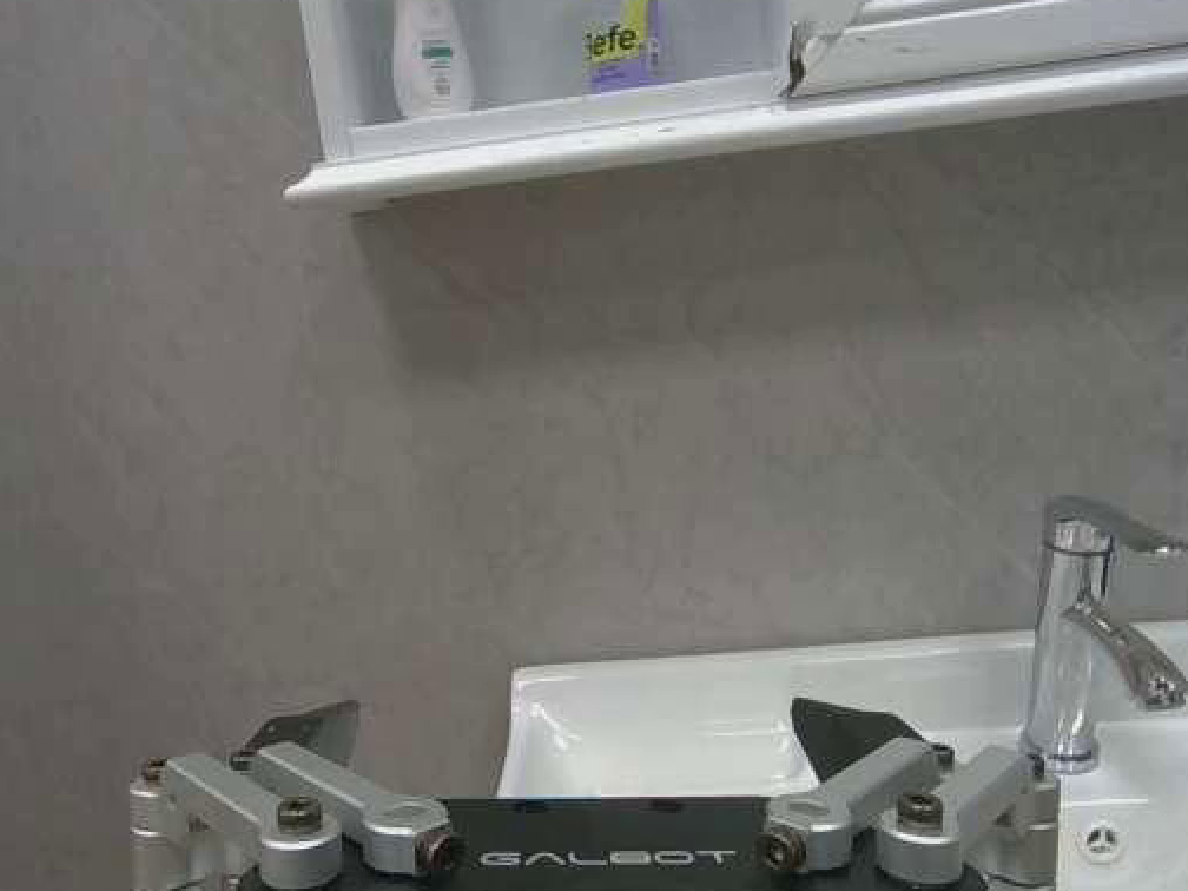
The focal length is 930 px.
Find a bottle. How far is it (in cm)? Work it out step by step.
Location: (434, 74)
Edge pixels: (395, 23), (456, 17)
Size in the image = sqrt((456 - 395)^2 + (23 - 17)^2) = 61 px
Actual size ≈ 3.8 cm
Depth = focal length * actual size / size in the image = 930 * 3.8 / 61 = 57.9 cm
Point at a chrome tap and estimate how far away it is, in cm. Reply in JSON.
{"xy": [1078, 635], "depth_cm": 60.6}
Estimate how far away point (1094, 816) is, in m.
0.60
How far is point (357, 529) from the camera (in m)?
0.73
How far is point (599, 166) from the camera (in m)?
0.52
